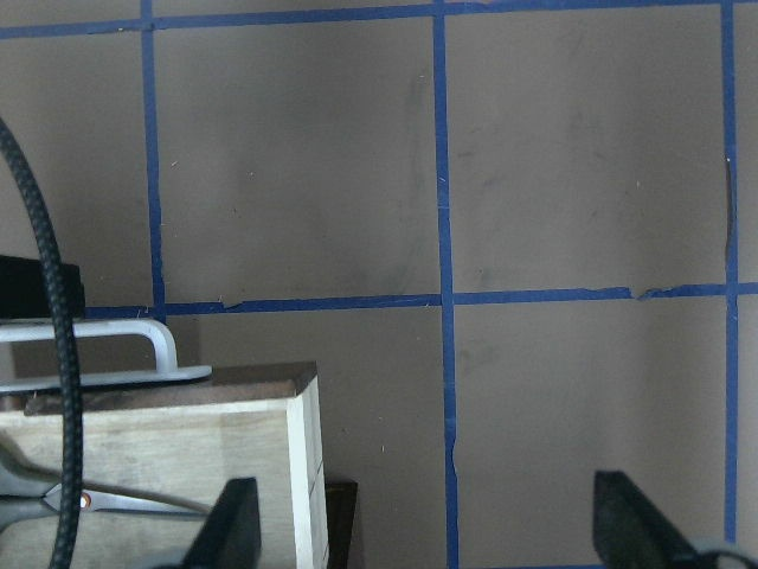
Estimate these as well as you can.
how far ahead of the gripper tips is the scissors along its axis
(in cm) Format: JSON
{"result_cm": 17.2}

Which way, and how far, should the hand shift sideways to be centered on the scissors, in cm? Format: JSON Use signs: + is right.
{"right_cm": -23.4}

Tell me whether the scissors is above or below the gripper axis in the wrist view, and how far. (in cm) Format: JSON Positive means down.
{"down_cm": 9.0}

